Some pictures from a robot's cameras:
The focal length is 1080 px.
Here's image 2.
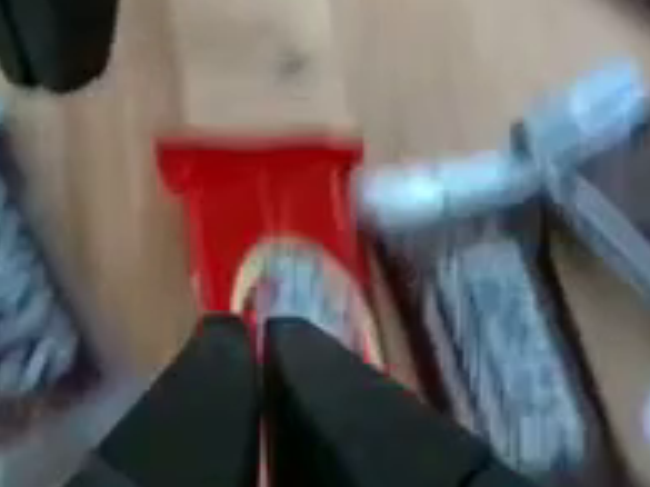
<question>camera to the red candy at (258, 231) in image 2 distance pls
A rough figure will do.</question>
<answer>193 millimetres</answer>
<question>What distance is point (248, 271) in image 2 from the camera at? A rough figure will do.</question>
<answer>189 millimetres</answer>
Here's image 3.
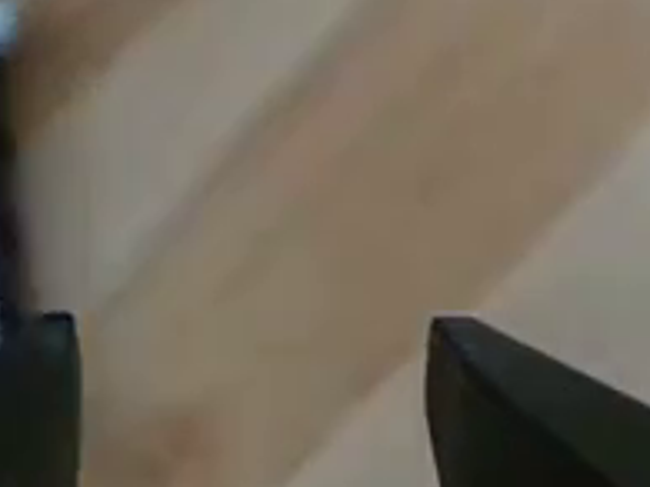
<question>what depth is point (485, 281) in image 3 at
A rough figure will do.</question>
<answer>165 millimetres</answer>
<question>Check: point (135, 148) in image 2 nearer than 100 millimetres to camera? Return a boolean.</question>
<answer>false</answer>
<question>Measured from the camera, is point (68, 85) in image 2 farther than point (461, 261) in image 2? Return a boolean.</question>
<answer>false</answer>
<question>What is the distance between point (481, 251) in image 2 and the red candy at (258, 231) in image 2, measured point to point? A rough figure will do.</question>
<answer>38 millimetres</answer>
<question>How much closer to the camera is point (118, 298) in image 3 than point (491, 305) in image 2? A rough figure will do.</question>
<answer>33 millimetres</answer>
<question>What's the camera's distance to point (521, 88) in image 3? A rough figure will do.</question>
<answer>155 millimetres</answer>
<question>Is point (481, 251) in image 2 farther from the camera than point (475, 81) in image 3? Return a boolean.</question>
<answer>true</answer>
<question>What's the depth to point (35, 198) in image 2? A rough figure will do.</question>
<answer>202 millimetres</answer>
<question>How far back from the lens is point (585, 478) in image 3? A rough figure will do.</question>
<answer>79 millimetres</answer>
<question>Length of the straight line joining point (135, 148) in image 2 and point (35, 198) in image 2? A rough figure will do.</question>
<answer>22 millimetres</answer>
